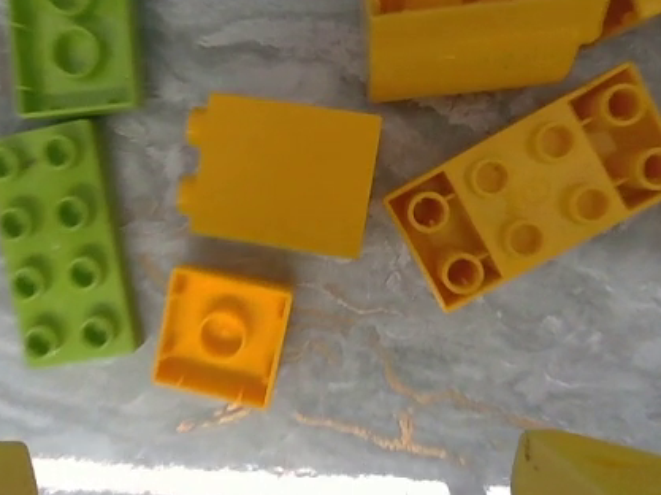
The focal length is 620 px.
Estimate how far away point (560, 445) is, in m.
0.083
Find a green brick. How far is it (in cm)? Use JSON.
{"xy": [61, 245], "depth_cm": 16.5}
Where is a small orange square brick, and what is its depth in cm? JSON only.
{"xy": [221, 333], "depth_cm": 16.2}
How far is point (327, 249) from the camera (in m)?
0.136
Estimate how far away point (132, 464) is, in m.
0.178
